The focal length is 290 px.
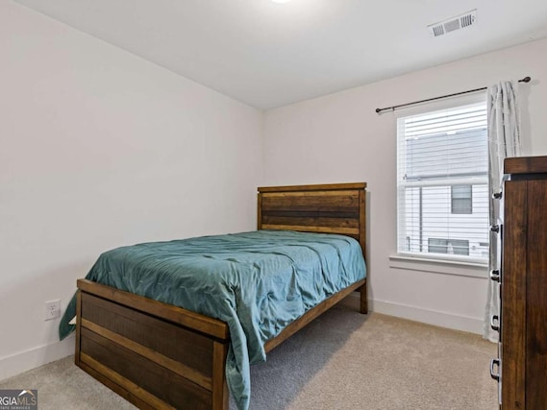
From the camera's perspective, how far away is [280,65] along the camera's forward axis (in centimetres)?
265

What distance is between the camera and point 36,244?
1970 millimetres

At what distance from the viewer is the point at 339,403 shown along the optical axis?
4.95ft

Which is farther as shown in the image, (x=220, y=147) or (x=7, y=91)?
(x=220, y=147)

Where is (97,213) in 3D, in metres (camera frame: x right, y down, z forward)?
(-1.34, 0.07, 2.26)

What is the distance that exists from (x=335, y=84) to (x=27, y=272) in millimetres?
3008

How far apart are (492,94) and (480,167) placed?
58 centimetres

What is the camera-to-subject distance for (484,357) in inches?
77.3

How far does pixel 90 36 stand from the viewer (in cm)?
223

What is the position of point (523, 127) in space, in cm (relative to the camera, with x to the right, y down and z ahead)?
(194, -60, 217)

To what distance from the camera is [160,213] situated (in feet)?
8.78

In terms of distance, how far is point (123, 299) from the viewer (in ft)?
5.33

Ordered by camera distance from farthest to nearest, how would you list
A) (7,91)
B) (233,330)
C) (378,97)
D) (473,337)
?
(378,97)
(473,337)
(7,91)
(233,330)

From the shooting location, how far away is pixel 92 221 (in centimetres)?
223

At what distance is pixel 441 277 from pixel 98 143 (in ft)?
10.1

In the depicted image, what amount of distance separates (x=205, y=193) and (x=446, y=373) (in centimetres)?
254

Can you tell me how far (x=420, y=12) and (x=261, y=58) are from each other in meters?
1.25

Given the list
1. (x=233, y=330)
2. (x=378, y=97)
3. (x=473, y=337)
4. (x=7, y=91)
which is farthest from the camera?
(x=378, y=97)

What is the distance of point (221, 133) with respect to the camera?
3.32 m

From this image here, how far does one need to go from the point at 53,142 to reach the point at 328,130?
250 centimetres

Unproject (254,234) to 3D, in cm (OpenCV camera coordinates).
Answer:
(-20, 31, 301)

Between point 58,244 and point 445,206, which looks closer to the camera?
point 58,244

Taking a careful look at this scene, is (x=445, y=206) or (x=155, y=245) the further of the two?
(x=445, y=206)
